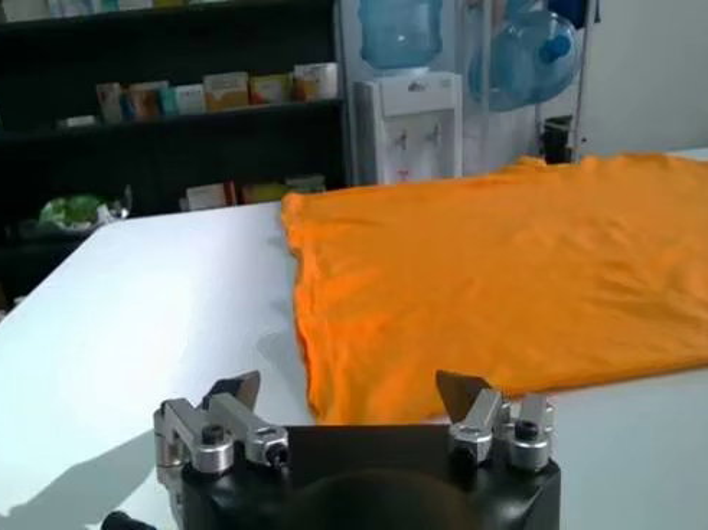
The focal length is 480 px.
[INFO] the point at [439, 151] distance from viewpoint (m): 1.6
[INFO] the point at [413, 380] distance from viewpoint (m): 0.3
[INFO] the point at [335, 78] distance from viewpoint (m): 1.5
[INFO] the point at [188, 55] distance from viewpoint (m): 1.7
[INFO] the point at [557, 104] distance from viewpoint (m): 2.0
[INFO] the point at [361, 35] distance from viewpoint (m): 1.6
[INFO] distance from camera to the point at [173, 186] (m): 1.8
